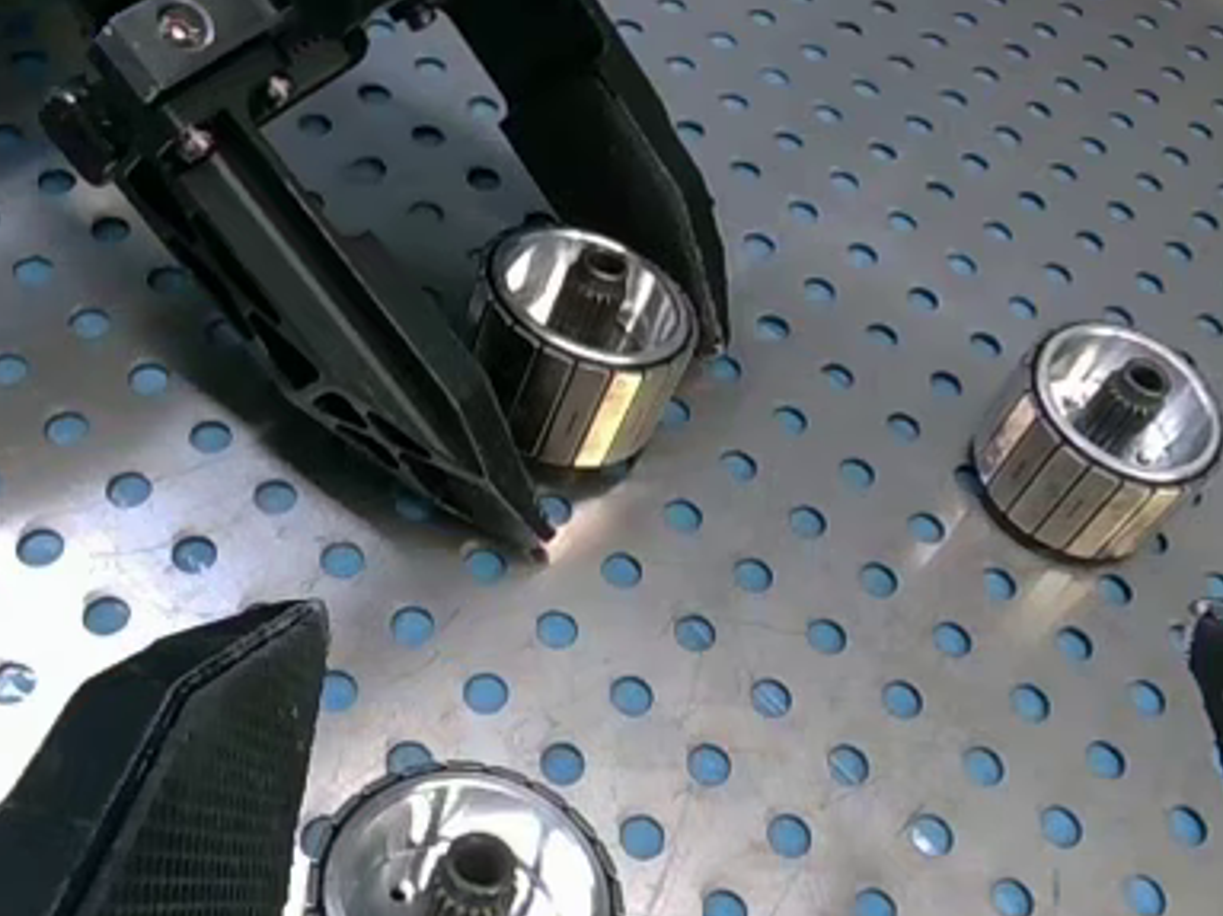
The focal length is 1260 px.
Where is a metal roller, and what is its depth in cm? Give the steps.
Pixel: (1096, 435)
Endpoints: (1010, 377), (1181, 505)
Apparent size = sqrt((1181 - 1010)^2 + (505 - 377)^2) = 214 px
True size: about 3.4 cm
Depth = focal length * true size / apparent size = 1260 * 3.4 / 214 = 20.0 cm
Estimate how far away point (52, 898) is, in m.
0.061
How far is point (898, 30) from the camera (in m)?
0.296
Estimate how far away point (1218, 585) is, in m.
0.222
